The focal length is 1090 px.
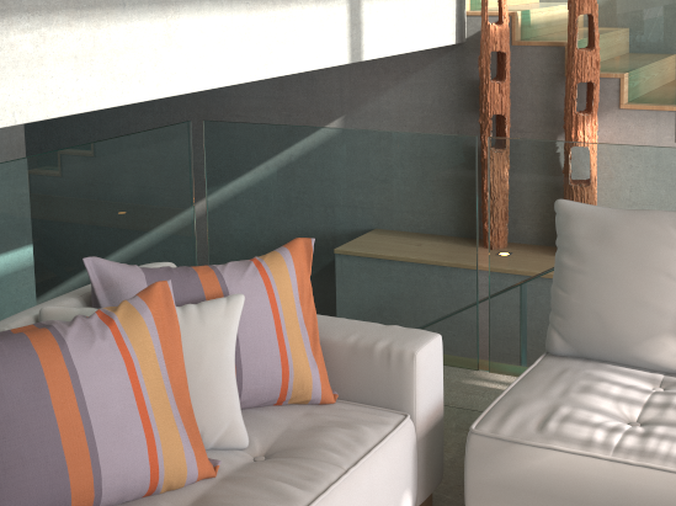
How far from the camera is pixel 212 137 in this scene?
4.93m

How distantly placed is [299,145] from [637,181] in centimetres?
147

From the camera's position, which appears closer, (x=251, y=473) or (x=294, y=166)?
(x=251, y=473)

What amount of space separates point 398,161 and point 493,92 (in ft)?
6.07

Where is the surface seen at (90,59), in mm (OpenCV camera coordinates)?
(-814, -635, 3562)

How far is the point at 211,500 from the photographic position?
2704 millimetres

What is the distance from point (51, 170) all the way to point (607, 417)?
2284mm

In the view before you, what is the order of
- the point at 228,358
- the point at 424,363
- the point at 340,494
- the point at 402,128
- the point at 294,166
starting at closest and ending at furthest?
the point at 340,494, the point at 228,358, the point at 424,363, the point at 294,166, the point at 402,128

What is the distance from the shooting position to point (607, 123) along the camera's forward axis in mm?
6084

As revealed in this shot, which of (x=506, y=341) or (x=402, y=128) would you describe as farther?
(x=402, y=128)

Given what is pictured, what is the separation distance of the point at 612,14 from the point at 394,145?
7.21ft

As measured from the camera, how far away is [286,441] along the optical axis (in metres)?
3.02

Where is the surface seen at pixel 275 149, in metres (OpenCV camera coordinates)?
(-0.28, -0.46, 4.78)

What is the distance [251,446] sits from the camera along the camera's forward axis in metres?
3.01

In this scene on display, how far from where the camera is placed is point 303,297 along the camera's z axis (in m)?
3.24

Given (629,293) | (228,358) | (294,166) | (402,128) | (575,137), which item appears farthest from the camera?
(402,128)

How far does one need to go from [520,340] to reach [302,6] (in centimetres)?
170

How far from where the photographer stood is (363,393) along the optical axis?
3245 mm

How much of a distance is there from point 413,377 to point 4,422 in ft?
3.82

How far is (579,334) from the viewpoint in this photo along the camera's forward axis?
11.5 ft

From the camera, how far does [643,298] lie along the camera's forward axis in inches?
133

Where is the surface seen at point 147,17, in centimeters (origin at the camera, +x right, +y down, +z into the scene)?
(-67, -83, 379)

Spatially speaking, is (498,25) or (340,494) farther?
(498,25)
